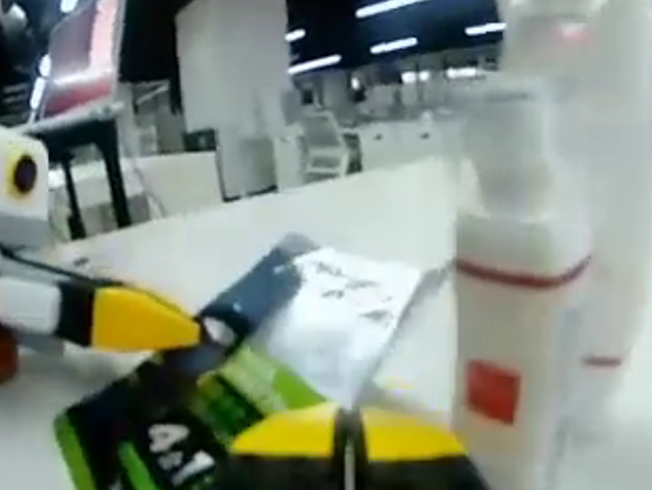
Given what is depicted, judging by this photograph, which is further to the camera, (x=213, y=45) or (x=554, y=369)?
(x=213, y=45)

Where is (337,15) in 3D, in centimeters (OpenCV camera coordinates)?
(12.9, -312.3, 545.7)

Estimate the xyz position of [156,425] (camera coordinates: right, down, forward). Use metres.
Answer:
(-0.071, 0.076, 0.164)

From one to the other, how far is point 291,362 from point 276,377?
0.01 metres

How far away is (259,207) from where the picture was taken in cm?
65.4

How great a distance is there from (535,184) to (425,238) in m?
0.35

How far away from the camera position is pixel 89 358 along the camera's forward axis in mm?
248

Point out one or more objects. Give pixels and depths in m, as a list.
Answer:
- tall white tube (587, 57): 0.108 m
- pump bottle (524, 289): 0.081 m

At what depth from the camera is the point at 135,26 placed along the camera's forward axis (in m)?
4.62

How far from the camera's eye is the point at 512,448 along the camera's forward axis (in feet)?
0.30

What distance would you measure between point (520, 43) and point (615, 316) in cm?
9.8

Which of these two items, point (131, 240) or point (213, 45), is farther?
point (213, 45)

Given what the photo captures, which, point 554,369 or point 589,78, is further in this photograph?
point 589,78

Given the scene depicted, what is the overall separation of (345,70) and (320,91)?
1.450ft

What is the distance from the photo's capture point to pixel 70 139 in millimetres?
701

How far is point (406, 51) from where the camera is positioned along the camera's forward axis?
533.4 centimetres

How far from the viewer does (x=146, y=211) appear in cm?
198.7

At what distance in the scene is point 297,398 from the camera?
16.4 centimetres
